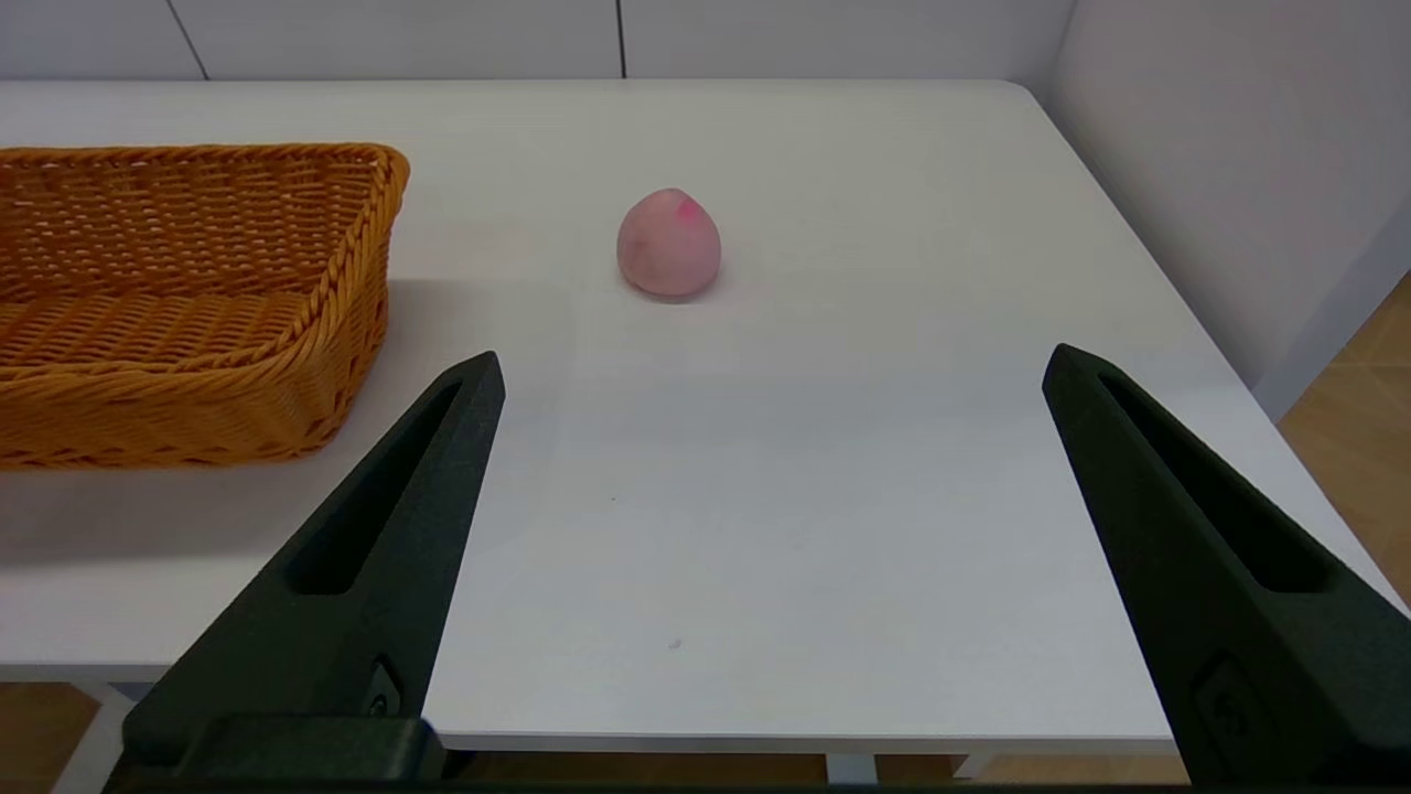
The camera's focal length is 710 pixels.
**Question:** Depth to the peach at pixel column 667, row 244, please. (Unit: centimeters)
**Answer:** 39.4 centimeters.

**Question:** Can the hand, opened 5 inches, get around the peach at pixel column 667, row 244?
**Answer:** Yes.

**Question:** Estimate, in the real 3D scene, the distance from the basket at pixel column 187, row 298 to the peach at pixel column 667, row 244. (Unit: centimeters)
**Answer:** 27.3 centimeters.

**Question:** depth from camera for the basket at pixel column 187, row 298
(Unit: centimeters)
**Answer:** 39.9 centimeters.

